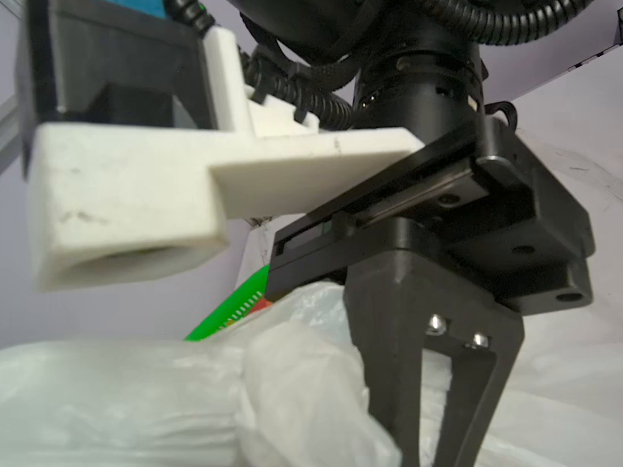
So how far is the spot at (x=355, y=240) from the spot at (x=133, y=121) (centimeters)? Approximately 6.1cm.
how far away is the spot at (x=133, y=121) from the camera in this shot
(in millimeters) 72mm or so.
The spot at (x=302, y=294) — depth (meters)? About 0.109m from the camera.
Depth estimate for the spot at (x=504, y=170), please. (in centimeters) The depth is 8.6cm.
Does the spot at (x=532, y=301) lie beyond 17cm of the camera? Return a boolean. False
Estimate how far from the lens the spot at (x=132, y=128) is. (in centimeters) Roughly 7.0cm.
